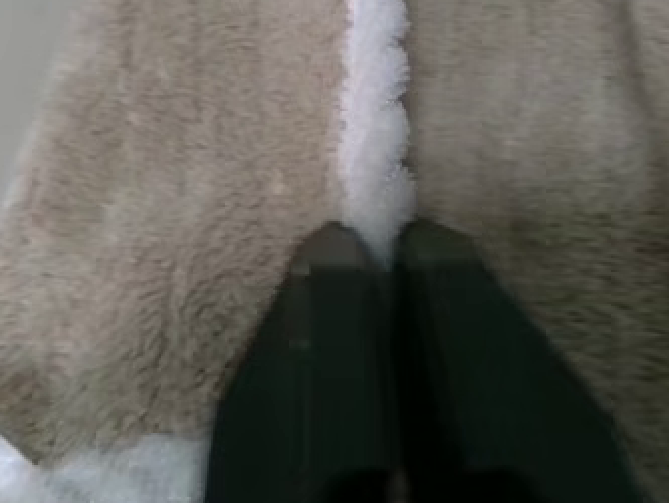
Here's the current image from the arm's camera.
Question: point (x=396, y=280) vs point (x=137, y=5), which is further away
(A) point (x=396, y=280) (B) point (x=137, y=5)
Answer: B

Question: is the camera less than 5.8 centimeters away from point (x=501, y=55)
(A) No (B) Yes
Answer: A

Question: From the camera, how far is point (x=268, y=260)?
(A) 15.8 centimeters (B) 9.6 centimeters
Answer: B

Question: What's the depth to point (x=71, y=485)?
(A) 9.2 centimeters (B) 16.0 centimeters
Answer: A

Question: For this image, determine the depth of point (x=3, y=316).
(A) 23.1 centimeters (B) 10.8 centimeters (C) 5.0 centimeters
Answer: B

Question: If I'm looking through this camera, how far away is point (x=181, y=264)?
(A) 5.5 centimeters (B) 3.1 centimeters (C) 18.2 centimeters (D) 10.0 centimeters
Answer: D

